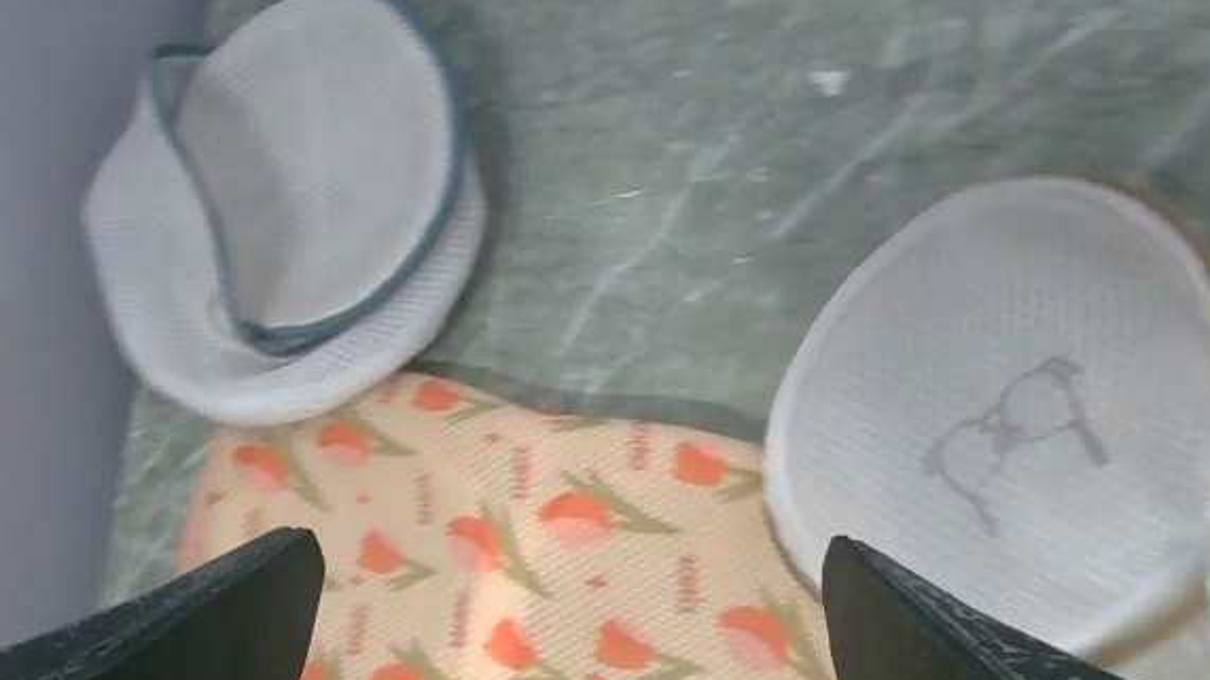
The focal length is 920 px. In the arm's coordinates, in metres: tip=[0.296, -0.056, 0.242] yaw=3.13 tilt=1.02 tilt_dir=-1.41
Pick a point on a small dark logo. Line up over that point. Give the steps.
Small dark logo: pixel (1005, 416)
Where the gripper would land: (742, 546)
Error right in the picture ≈ 0.089 m
Error up in the picture ≈ 0.042 m
Picture right, in the arm's axes = (cos(yaw), sin(yaw)) = (cos(3.13), sin(3.13)) = (-1.000, 0.012)
Picture up, in the arm's axes = (-sin(yaw), cos(yaw)) = (-0.012, -1.000)
Move = error right × picture right + error up × picture up = 0.089 × (-1.000, 0.012) + 0.042 × (-0.012, -1.000) = (-0.090, -0.041) m
New position = tip + move = (0.296, -0.056) + (-0.090, -0.041) = (0.206, -0.097) m
Distance to move = √((-0.090)² + (-0.041)²) = 0.099 m
Already lined up (within 0.02 m)? 0.099 ≥ 0.02, so no
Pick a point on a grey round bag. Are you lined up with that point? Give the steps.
Grey round bag: pixel (295, 204)
Where the gripper would land: (742, 546)
Error right in the picture ≈ -0.207 m
Error up in the picture ≈ 0.155 m
Picture right, in the arm's axes = (cos(yaw), sin(yaw)) = (cos(3.13), sin(3.13)) = (-1.000, 0.012)
Picture up, in the arm's axes = (-sin(yaw), cos(yaw)) = (-0.012, -1.000)
Move = error right × picture right + error up × picture up = -0.207 × (-1.000, 0.012) + 0.155 × (-0.012, -1.000) = (0.205, -0.157) m
New position = tip + move = (0.296, -0.056) + (0.205, -0.157) = (0.501, -0.213) m
Distance to move = √(0.205² + (-0.157)²) = 0.258 m
Lined up (within 0.02 m)? 0.258 ≥ 0.02, so no
